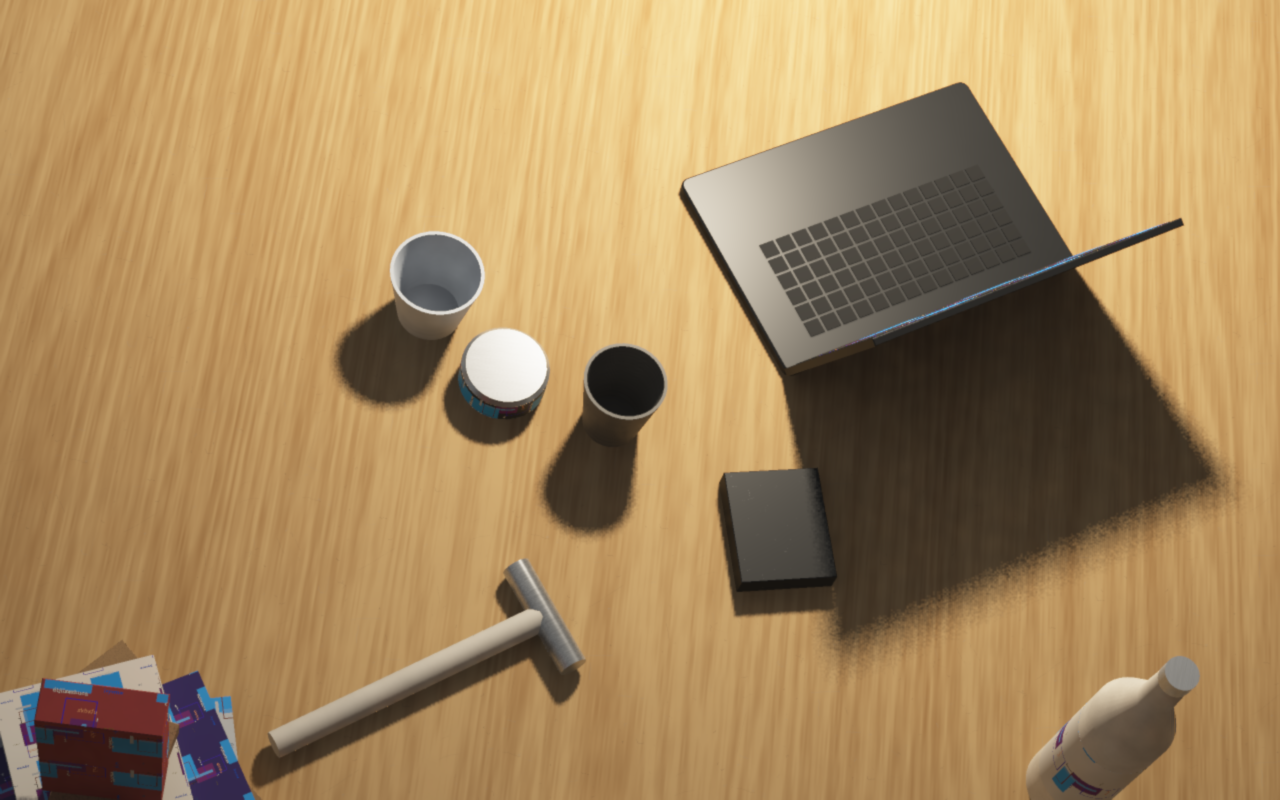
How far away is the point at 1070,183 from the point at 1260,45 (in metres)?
0.308

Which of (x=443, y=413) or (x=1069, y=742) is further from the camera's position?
(x=443, y=413)

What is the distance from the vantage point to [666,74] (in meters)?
2.618

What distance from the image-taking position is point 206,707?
2161mm

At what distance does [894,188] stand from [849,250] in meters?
0.094

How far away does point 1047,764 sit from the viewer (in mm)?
2282

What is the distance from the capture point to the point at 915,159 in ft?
8.563

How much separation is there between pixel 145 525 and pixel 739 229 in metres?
0.663

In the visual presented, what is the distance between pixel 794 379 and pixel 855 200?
0.215 m

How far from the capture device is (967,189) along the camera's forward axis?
2604 millimetres

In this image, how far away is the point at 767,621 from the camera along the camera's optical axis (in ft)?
7.760

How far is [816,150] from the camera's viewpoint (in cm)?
259.4

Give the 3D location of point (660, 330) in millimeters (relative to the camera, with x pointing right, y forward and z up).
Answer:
(20, 2483, 68)

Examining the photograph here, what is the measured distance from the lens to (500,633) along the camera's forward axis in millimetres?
2286

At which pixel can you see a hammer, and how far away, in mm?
(445,663), 2265 mm

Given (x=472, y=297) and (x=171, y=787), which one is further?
(x=472, y=297)

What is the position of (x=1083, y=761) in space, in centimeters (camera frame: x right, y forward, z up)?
(38.8, 221.1, -31.6)

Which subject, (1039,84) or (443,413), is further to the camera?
(1039,84)
